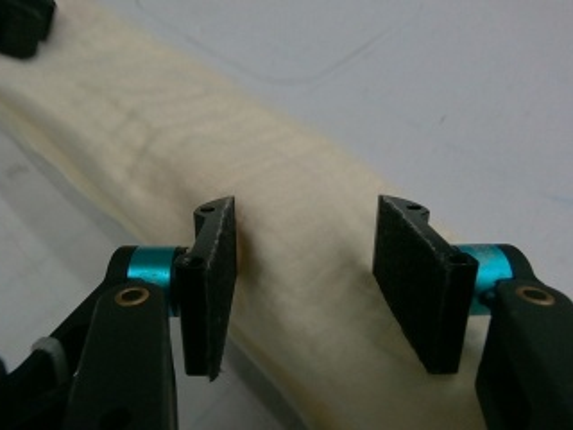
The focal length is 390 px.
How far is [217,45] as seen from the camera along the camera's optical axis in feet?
0.673

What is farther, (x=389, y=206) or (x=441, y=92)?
(x=441, y=92)

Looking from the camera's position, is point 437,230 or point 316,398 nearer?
point 316,398

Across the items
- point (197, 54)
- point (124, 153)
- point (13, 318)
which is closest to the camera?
point (13, 318)

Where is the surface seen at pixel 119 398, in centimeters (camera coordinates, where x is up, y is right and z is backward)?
(-2.2, -2.0, -4.6)

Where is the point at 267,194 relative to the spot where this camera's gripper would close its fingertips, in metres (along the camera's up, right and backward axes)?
(0.013, -0.009, -0.004)

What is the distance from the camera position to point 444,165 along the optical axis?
0.534 feet

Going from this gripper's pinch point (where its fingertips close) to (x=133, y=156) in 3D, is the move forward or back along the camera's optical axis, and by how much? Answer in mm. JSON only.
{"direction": "forward", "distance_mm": 29}

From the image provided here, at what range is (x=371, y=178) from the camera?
0.462 ft

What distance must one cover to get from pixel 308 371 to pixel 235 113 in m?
0.108

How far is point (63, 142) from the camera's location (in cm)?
15.3

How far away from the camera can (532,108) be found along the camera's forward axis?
18.5cm

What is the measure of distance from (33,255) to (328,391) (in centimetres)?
11.0

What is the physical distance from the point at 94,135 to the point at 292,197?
0.088 metres

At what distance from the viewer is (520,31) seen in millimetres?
221

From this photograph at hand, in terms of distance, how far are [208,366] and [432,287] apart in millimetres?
46

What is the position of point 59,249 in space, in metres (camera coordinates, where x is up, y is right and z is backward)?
(-0.012, -0.081, -0.134)

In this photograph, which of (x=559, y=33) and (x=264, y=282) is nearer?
(x=264, y=282)

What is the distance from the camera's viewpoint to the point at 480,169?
0.534 feet

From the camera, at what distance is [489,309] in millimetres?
77

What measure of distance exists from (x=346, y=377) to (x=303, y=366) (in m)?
0.018

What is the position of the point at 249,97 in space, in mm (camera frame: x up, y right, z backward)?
(54, -17, -177)

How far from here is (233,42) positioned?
20.7 centimetres

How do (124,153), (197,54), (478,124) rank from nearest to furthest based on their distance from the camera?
(124,153) → (478,124) → (197,54)

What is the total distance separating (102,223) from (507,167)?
0.162 metres

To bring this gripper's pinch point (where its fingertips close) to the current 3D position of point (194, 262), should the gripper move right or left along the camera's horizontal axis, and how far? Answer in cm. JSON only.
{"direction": "left", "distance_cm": 2.1}

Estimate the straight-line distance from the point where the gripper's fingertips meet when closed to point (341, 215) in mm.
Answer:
14
